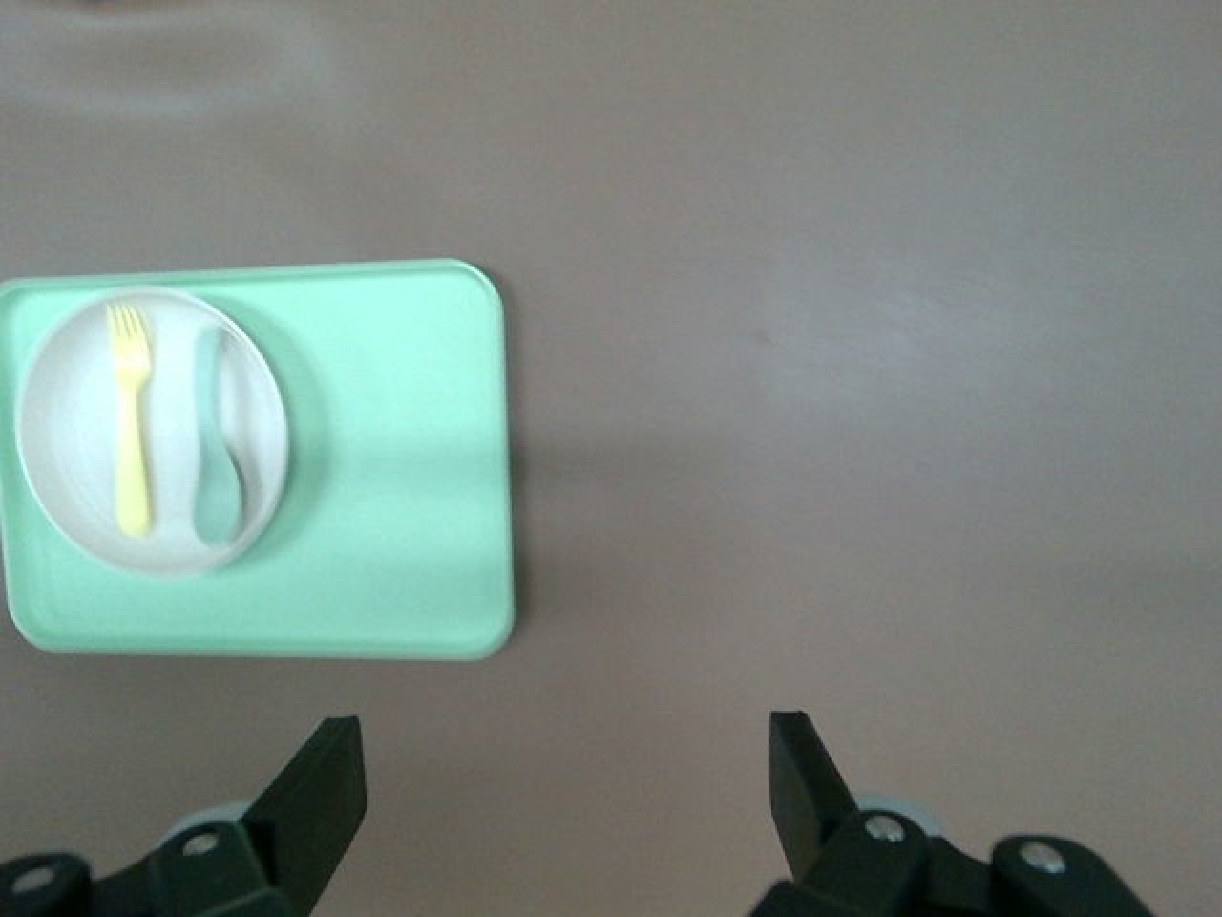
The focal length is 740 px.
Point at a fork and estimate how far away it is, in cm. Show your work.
Position in the image: (128, 339)
Opposite edges: (127, 304), (138, 534)
Apparent size = sqrt((138 - 127)**2 + (534 - 304)**2) = 230 px
True size ~ 16.0 cm
Distance from the camera = focal length * true size / apparent size = 740 * 16.0 / 230 = 51.5 cm
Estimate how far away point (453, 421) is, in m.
0.498
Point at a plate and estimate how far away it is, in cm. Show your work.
Position in the image: (69, 396)
Opposite edges: (152, 287), (152, 575)
Apparent size = 575 - 287 = 288 px
True size ~ 20.0 cm
Distance from the camera = focal length * true size / apparent size = 740 * 20.0 / 288 = 51.4 cm
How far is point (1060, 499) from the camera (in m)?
0.459
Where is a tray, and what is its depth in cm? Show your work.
Position in the image: (384, 554)
Opposite edges: (248, 270), (259, 654)
Apparent size = sqrt((259 - 248)**2 + (654 - 270)**2) = 384 px
True size ~ 27.1 cm
Distance from the camera = focal length * true size / apparent size = 740 * 27.1 / 384 = 52.2 cm
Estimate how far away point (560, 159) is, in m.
0.477
